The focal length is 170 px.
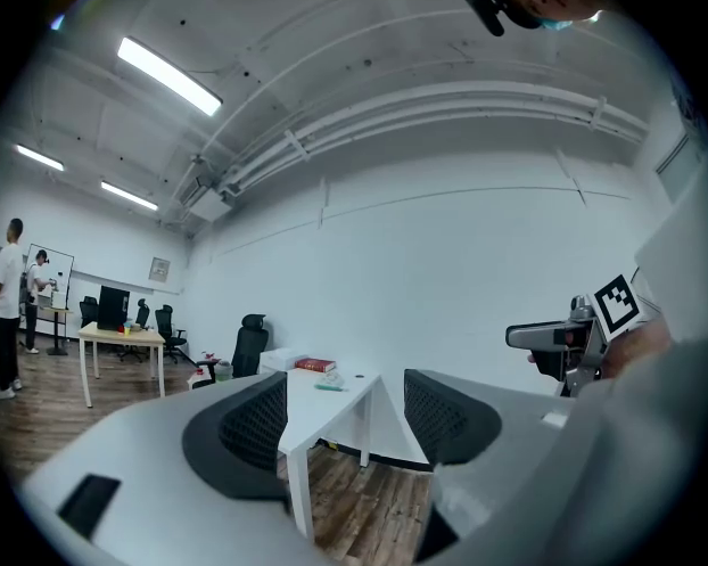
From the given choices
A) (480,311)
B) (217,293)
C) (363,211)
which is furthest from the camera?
(217,293)

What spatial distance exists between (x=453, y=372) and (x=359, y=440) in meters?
0.926

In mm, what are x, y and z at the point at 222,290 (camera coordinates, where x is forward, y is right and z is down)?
(2374, -2113, 121)

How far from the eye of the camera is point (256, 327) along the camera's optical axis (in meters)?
1.593

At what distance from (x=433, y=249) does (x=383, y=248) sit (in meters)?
0.395

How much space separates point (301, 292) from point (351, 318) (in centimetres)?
60.2

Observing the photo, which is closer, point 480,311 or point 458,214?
point 480,311

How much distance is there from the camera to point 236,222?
2.651 meters

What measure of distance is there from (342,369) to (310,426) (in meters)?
0.810

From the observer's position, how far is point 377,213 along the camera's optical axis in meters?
1.485

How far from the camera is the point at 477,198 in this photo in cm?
114.0

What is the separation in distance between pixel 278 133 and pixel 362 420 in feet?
10.070

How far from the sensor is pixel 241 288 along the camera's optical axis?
6.980ft

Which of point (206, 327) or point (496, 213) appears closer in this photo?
point (496, 213)

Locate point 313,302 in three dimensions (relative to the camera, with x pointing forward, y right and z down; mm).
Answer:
(1563, -374, 179)

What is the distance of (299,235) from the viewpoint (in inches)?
72.14

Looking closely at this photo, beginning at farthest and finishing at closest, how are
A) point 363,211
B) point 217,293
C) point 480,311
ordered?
point 217,293 → point 363,211 → point 480,311

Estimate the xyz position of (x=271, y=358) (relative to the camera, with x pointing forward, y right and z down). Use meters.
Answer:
(1.255, -0.671, 0.612)

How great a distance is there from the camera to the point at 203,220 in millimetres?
3195

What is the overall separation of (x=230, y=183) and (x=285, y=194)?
842mm

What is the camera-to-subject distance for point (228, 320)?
215.2 cm

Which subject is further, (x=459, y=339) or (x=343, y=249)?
(x=343, y=249)

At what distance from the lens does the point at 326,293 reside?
152.9cm
